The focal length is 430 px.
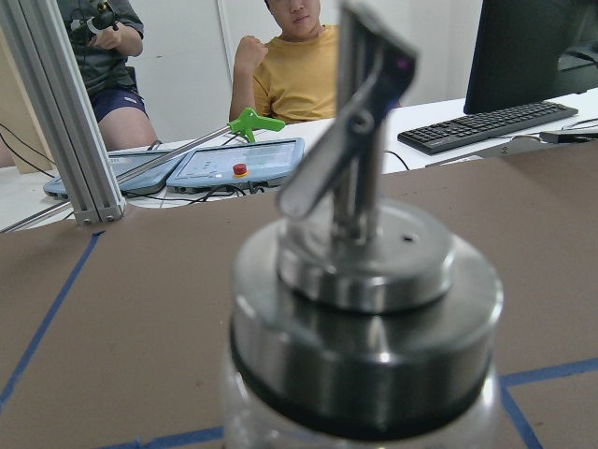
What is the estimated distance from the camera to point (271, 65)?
1481mm

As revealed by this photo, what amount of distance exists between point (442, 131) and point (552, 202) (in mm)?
543

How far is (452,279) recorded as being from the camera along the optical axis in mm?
171

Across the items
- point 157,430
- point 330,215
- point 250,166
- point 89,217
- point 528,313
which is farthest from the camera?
point 250,166

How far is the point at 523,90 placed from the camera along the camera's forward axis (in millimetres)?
765

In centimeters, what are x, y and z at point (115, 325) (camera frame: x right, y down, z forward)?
(-18.6, 10.3, 43.5)

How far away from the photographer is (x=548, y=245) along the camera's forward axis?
1.523 ft

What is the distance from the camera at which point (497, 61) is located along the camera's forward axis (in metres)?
0.71

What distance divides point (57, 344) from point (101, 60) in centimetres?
138.7

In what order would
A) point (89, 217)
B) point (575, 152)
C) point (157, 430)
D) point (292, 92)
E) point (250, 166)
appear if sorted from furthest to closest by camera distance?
point (292, 92), point (250, 166), point (575, 152), point (89, 217), point (157, 430)

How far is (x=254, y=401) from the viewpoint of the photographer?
0.623 feet

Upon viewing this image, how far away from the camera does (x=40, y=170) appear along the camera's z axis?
1120mm

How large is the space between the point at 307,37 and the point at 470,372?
1464 millimetres

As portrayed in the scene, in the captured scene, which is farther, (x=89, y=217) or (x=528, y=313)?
(x=89, y=217)

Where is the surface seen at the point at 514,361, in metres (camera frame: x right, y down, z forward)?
(0.168, 0.108, 0.337)

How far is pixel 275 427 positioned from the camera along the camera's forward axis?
188 mm

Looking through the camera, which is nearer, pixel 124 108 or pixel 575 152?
pixel 575 152

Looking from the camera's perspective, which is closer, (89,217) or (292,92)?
(89,217)

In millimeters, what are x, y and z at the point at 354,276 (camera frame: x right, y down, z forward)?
(20, 19, 156)

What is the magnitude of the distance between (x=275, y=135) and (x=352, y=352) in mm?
1046

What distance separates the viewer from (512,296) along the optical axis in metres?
0.40

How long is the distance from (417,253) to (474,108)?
26.63 inches

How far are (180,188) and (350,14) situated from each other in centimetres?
85.9
